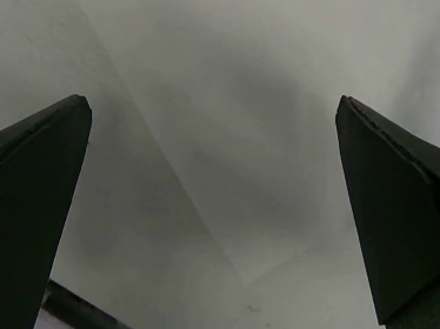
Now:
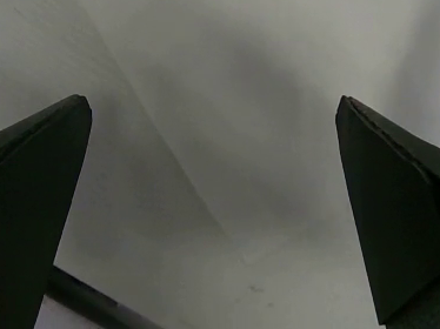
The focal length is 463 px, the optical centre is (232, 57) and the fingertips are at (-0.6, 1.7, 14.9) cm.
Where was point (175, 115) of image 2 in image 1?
[177, 130]
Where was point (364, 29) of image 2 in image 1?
[364, 56]
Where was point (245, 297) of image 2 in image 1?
[243, 317]
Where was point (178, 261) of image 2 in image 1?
[176, 278]
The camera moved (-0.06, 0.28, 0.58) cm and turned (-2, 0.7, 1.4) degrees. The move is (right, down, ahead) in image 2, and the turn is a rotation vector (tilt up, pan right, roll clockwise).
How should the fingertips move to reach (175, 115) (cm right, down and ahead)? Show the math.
Same point in image 1: (177, 130)
Lens distortion: small
Without the rotation = (177, 130) rotated by (2, -0.7, -1.4) degrees = (173, 115)
Shift in x = 173 − 175 = -2 px, too small to triangulate
Depth ≈ 19.0 cm
Right of the camera = (x − centre x) × depth / focal length = (175 − 232) × 19.0 / 463 = -2.3 cm
Down from the camera = (y − centre y) × depth / focal length = (115 − 57) × 19.0 / 463 = 2.4 cm
From the fingertips = (right, down, depth) − fingertips = (-2.3, 2.4, 19.0) − (-0.6, 1.7, 14.9) = (-1.7, 0.7, 4.1) cm
Between the fingers? no
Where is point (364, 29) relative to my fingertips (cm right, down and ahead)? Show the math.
Same point in image 1: (364, 56)
Lens distortion: small
Without the rotation = (364, 56) rotated by (2, -0.7, -1.4) degrees = (358, 37)
Shift in y = 37 − 29 = 8 px, too small to triangulate
Depth ≈ 18.1 cm
Right of the camera = (x − centre x) × depth / focal length = (364 − 232) × 18.1 / 463 = 5.2 cm
Down from the camera = (y − centre y) × depth / focal length = (29 − 57) × 18.1 / 463 = -1.1 cm
From the fingertips = (right, down, depth) − fingertips = (5.2, -1.1, 18.1) − (-0.6, 1.7, 14.9) = (5.8, -2.8, 3.2) cm
Between the fingers? no
